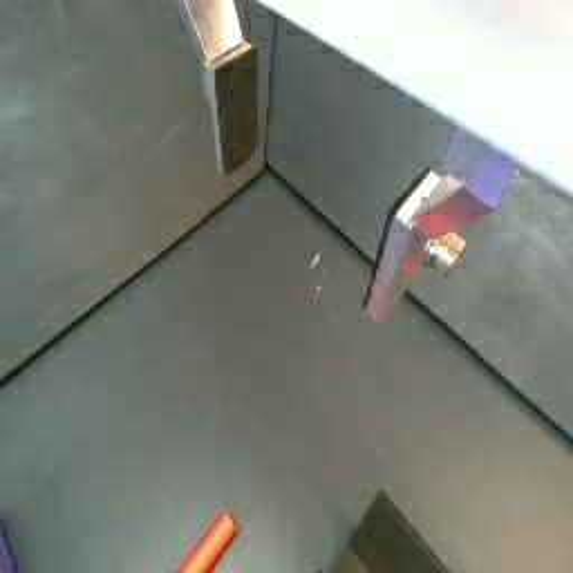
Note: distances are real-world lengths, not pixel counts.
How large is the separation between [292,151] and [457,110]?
36.6 centimetres

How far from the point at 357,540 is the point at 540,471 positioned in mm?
159

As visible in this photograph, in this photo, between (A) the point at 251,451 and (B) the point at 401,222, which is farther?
(A) the point at 251,451

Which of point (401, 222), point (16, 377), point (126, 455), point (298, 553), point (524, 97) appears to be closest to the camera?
point (524, 97)

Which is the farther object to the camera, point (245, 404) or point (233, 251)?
point (233, 251)

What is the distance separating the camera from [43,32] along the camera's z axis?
300 millimetres

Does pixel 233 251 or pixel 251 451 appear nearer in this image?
pixel 251 451

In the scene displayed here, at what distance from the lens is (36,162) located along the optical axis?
30.8 centimetres

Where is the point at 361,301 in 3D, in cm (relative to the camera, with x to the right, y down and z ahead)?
(8.2, 0.9, 35.1)

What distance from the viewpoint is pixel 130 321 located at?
338 millimetres

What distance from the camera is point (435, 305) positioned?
337mm

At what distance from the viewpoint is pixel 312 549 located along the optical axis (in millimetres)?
251

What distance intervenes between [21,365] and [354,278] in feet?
1.057

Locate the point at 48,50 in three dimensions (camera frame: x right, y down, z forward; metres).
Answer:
(-0.202, -0.156, 0.303)

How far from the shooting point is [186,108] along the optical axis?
14.68 inches

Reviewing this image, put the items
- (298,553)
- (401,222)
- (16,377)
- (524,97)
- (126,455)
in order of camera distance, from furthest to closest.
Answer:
1. (16,377)
2. (126,455)
3. (298,553)
4. (401,222)
5. (524,97)

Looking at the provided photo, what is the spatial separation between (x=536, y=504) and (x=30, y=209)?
455 millimetres

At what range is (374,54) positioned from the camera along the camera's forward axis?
7.3 centimetres

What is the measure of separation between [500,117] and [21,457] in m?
0.351

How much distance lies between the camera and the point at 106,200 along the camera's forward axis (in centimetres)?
33.8

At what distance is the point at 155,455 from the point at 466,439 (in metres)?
0.255

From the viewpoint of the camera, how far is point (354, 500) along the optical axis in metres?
0.266

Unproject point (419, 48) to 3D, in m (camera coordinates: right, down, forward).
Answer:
(0.027, -0.035, 0.067)
